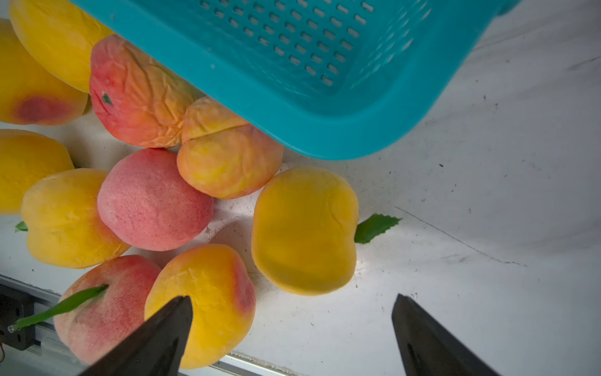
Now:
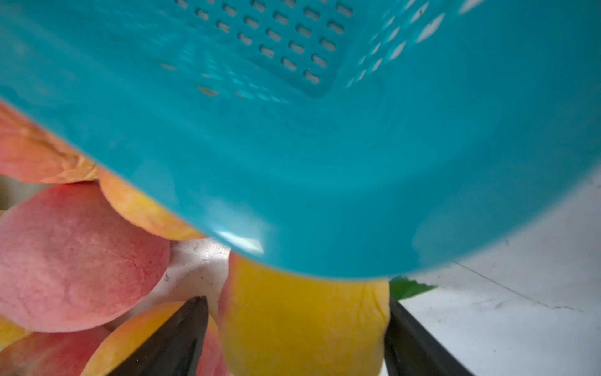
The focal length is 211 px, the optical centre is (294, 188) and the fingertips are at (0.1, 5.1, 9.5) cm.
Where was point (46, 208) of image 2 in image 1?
[144, 161]
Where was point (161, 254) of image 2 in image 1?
[210, 205]
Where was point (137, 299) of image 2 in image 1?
[194, 233]
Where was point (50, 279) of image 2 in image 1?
[148, 206]
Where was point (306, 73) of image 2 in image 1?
[323, 77]
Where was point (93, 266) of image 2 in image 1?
[172, 202]
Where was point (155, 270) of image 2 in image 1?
[207, 215]
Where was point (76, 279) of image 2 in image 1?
[163, 209]
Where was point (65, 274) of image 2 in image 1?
[157, 204]
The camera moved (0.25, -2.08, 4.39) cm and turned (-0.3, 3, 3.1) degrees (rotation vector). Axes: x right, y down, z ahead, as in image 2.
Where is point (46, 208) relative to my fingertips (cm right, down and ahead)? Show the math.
Match in image 1: (144, 161)
Lens distortion: small
With the camera's turn undone = (144, 161) rotated by (0.3, -3, -3.1) degrees = (125, 168)
Shift in x = 125 - 46 = 79 px
Pixels from centre = 125 - 294 = -169 px
Depth = (focal length * move right - pixels from centre * move ahead) / shift = (211 * 0.25 - (-169) * 4.39) / 79 = (52.75 - (-741.91)) / 79 = 794.66 / 79 = 10.1 cm
Right of the camera = (x - centre x) * depth / focal length = (46 - 294) * 10.1 / 211 = -11.9 cm
Down from the camera = (y - centre y) * depth / focal length = (208 - 188) * 10.1 / 211 = 1.0 cm
Offset = (right, down, depth) - fingertips = (-11.9, 1.0, 10.1) - (0.1, 5.1, 9.5) = (-12.0, -4.1, 0.6) cm
Between the fingers? no
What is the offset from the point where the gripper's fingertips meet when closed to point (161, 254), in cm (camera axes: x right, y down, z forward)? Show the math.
Match in image 1: (210, 205)
Lens distortion: small
With the camera's turn undone = (210, 205) rotated by (0.3, -3, -3.1) degrees = (198, 209)
Shift in y = 209 - 254 = -45 px
Pixels from centre = 209 - 188 = 21 px
Depth = (focal length * move down - pixels from centre * move ahead) / shift = (211 * (-2.08) - 21 * 4.39) / (-45) = (-438.88 - 92.19) / (-45) = -531.07 / (-45) = 11.8 cm
Right of the camera: about -7.4 cm
Down from the camera: about 3.5 cm
Offset = (right, down, depth) - fingertips = (-7.4, 3.5, 11.8) - (0.1, 5.1, 9.5) = (-7.5, -1.6, 2.3) cm
Between the fingers? no
